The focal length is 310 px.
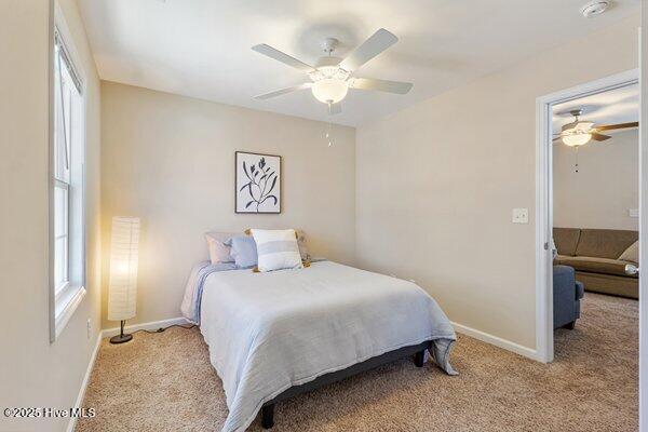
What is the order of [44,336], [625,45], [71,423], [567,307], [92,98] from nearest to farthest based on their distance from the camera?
[44,336] → [71,423] → [625,45] → [92,98] → [567,307]

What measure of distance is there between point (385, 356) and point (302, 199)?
233 centimetres

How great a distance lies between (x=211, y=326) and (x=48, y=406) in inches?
42.0

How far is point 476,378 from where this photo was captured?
2156mm

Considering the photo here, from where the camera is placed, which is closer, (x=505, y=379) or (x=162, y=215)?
(x=505, y=379)

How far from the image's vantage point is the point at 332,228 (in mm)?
4199

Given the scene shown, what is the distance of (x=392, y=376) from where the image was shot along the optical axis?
2.19 m

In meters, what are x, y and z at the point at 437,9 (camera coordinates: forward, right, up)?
(1.89, 0.70, 1.27)

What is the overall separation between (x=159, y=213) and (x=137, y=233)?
1.21 ft

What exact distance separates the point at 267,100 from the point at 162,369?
2.71 meters

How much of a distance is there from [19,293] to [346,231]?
3.58 meters

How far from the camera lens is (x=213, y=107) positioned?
3.38 m

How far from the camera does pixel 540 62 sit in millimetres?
2422

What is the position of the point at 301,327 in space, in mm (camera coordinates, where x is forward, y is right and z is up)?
(1757, -127, -640)

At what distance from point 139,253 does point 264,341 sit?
205cm

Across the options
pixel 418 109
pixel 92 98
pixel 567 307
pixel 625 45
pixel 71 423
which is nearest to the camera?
pixel 71 423

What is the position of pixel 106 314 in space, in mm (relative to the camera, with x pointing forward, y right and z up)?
(2861, -2029, -921)

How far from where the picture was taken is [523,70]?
2533 millimetres

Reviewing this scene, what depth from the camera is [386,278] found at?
2.50 metres

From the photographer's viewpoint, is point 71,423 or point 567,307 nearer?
point 71,423

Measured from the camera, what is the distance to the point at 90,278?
2.19 metres

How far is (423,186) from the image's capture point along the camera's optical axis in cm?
340

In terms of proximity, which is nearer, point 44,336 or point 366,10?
point 44,336
